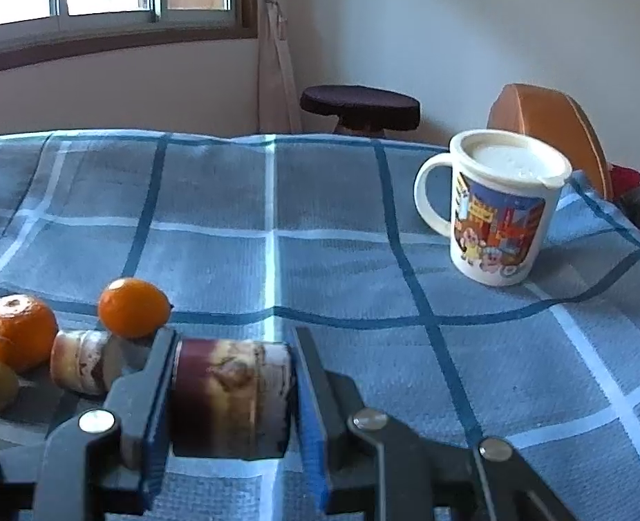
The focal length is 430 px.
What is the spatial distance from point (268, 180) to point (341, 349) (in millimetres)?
183

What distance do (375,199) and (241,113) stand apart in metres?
2.109

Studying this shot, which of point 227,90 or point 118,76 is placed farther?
point 227,90

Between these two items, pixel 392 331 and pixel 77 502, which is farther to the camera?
pixel 392 331

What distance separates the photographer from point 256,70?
2.285 meters

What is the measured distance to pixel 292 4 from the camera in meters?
2.294

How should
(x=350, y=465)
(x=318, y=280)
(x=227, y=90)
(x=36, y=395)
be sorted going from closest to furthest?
1. (x=350, y=465)
2. (x=36, y=395)
3. (x=318, y=280)
4. (x=227, y=90)

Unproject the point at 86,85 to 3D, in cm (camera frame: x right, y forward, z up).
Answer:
(-83.2, 127.9, 64.4)

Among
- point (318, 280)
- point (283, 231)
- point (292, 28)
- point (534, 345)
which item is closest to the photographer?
point (534, 345)

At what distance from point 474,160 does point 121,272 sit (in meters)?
0.265

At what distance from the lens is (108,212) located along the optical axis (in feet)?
1.074

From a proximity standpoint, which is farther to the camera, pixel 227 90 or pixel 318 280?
pixel 227 90

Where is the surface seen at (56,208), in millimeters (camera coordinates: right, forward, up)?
(-233, 323, 45)

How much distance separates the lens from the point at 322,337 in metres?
0.247

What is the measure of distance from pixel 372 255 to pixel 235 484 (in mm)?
215

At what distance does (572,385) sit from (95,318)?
0.302 m

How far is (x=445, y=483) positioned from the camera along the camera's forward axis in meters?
0.072

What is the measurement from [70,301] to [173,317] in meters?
0.074

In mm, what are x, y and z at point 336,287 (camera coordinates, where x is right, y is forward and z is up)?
(12, 294, -19)

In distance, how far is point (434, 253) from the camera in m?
0.353

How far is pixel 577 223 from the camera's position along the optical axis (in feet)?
1.091

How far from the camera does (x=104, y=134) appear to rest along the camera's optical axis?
0.373m

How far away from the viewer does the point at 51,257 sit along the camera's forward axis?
27.4 centimetres
